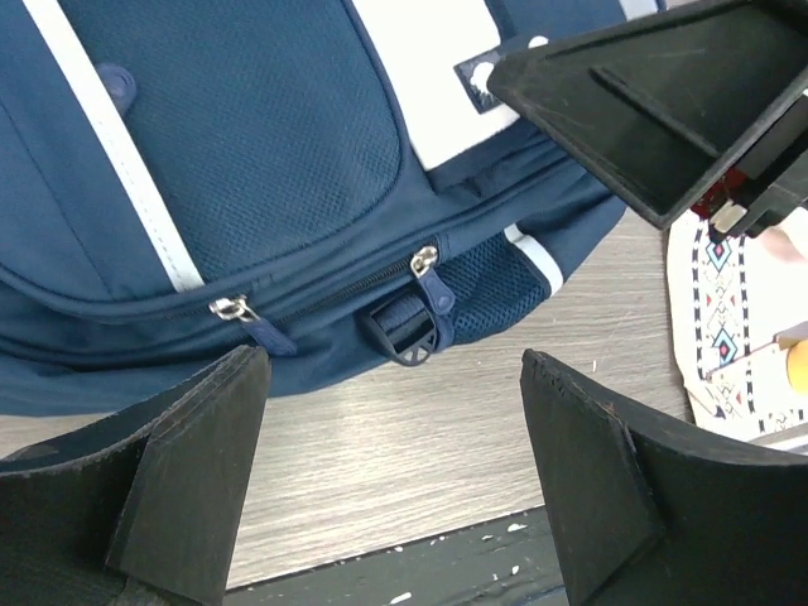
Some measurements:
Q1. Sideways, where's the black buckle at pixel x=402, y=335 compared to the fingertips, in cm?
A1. Right: 0.2 cm

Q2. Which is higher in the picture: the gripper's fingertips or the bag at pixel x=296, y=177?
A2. The bag at pixel x=296, y=177

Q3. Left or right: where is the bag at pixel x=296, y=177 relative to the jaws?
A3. Left

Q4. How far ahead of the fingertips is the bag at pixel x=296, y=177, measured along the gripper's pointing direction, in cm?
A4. 8.3 cm

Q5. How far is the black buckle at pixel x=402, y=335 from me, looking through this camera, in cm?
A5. 23.8 cm

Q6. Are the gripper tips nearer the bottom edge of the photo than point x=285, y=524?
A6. No

